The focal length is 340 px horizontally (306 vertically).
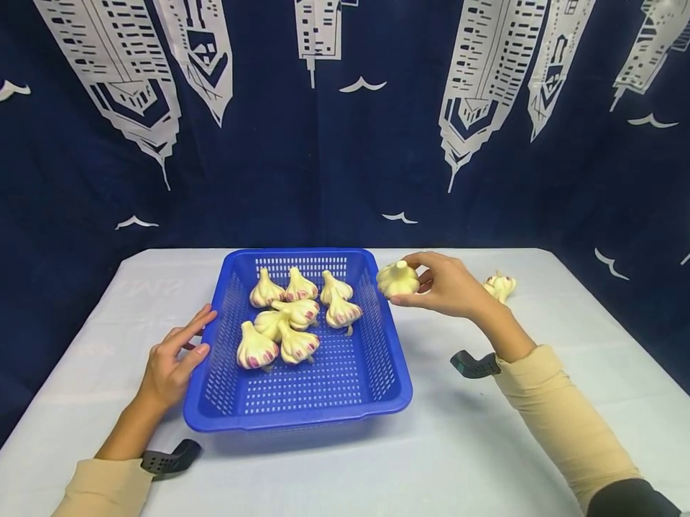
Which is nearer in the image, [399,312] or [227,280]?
[227,280]

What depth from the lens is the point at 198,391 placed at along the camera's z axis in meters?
0.41

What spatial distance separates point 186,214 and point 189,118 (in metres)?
0.22

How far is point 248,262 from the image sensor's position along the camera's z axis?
2.096 ft

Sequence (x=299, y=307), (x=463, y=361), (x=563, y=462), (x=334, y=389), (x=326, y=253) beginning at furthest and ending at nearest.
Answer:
(x=326, y=253) → (x=299, y=307) → (x=334, y=389) → (x=463, y=361) → (x=563, y=462)

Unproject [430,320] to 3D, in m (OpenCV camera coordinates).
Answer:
(0.166, 0.134, 0.652)

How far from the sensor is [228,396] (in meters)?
0.48

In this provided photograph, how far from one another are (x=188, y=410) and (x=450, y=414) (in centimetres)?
34.9

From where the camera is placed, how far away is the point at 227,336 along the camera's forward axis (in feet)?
1.70

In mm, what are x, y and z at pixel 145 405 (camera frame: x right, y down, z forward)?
(-237, 196, 425)

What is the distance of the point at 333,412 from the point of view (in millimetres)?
396

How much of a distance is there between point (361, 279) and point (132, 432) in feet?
1.31

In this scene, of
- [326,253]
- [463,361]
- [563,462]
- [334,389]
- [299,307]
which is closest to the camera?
[563,462]

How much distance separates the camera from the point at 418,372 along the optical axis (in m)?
0.56

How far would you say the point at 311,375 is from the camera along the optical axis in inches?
21.19

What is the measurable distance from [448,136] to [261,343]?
536 millimetres

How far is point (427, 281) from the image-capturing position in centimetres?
49.5

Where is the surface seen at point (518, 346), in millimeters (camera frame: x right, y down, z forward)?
(201, 114, 386)

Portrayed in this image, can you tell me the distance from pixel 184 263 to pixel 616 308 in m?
0.93

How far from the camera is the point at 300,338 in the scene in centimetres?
52.9

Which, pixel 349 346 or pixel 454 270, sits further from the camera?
pixel 349 346

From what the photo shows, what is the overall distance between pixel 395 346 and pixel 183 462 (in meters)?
0.30

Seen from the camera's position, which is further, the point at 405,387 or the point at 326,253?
the point at 326,253
